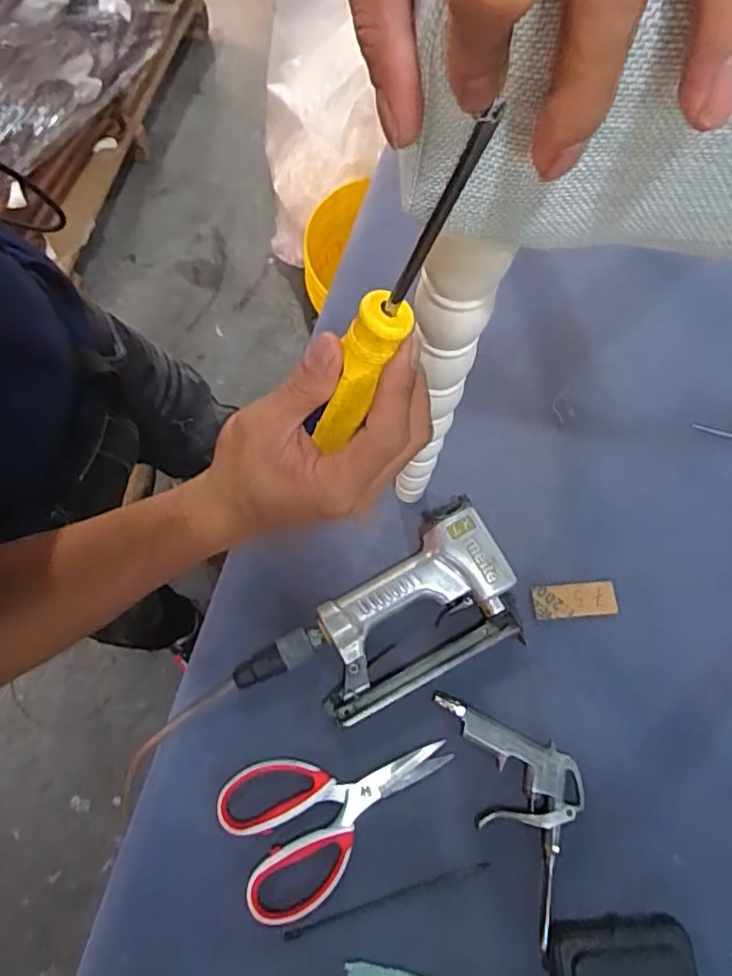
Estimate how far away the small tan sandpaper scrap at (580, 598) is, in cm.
55.9
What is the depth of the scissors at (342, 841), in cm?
49.3
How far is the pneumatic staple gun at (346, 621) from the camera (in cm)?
52.9
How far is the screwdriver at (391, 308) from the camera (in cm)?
25.9
